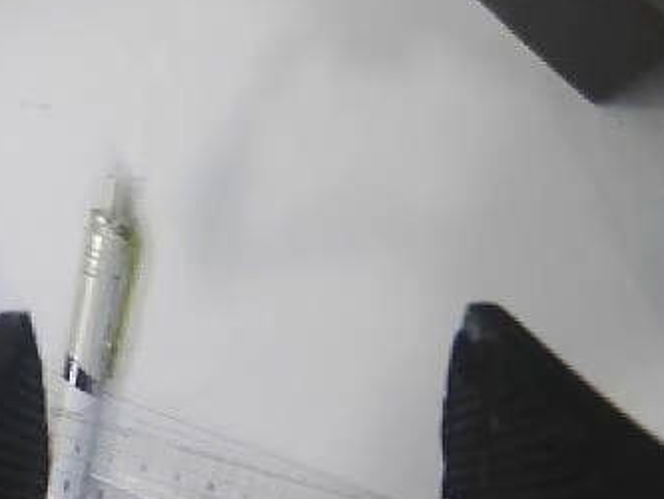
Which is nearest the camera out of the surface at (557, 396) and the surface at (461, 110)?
The surface at (557, 396) is closest.
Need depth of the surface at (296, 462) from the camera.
Close to 289 millimeters.
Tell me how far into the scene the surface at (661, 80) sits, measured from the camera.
About 278 millimeters from the camera.
